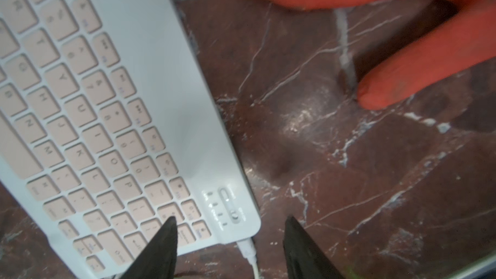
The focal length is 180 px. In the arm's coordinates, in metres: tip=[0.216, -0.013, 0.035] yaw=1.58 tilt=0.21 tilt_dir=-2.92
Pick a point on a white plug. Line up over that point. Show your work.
White plug: pixel (245, 248)
Where the gripper would land: (232, 194)
Offset right in the image ≈ 0.011 m
Offset up in the image ≈ -0.043 m
Image right, in the arm's axes = (cos(yaw), sin(yaw)) = (cos(1.58), sin(1.58)) = (-0.009, 1.000)
Image up, in the arm's axes = (-sin(yaw), cos(yaw)) = (-1.000, -0.009)
Move = offset right × image right + offset up × image up = 0.011 × (-0.009, 1.000) + (-0.043) × (-1.000, -0.009) = (0.043, 0.011) m
Goal = tip + move = (0.216, -0.013) + (0.043, 0.011) = (0.259, -0.002) m
Distance to move = √(0.043² + 0.011²) = 0.044 m
Already lined up (within 0.02 m)? 0.044 ≥ 0.02, so no
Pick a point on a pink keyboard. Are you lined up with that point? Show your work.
Pink keyboard: pixel (86, 101)
Where the gripper would land: (232, 194)
Offset right in the image ≈ -0.082 m
Offset up in the image ≈ 0.056 m
Image right, in the arm's axes = (cos(yaw), sin(yaw)) = (cos(1.58), sin(1.58)) = (-0.009, 1.000)
Image up, in the arm's axes = (-sin(yaw), cos(yaw)) = (-1.000, -0.009)
Move = offset right × image right + offset up × image up = -0.082 × (-0.009, 1.000) + 0.056 × (-1.000, -0.009) = (-0.055, -0.083) m
Goal = tip + move = (0.216, -0.013) + (-0.055, -0.083) = (0.161, -0.096) m
Distance to move = √((-0.055)² + (-0.083)²) = 0.100 m
Lined up (within 0.02 m)? 0.100 ≥ 0.02, so no
